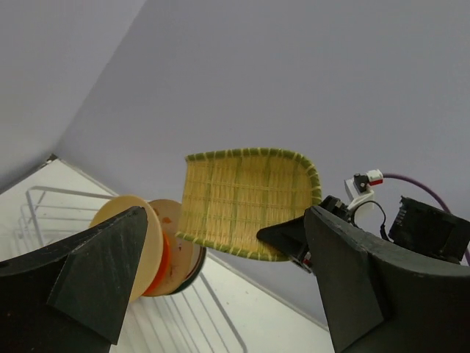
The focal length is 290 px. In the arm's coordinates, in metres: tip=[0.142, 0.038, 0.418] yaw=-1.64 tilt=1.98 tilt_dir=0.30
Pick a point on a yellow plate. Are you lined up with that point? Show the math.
Yellow plate: pixel (152, 251)
Where the gripper would land if lowered vertically: below the image
Offset right in the image ≈ 0.030 m
Offset up in the image ≈ 0.277 m
Image right, in the arm's axes = (cos(yaw), sin(yaw)) = (cos(-1.64), sin(-1.64)) = (-0.069, -0.998)
Image up, in the arm's axes = (-sin(yaw), cos(yaw)) = (0.998, -0.069)
Move = offset right * image right + offset up * image up = 0.030 * (-0.069, -0.998) + 0.277 * (0.998, -0.069) = (0.274, -0.049) m
Target = tip + move = (0.142, 0.038) + (0.274, -0.049) = (0.416, -0.011) m
Length of the move = sqrt(0.274^2 + (-0.049)^2) = 0.278 m
Lined up (within 0.02 m)? 0.278 >= 0.02, so no
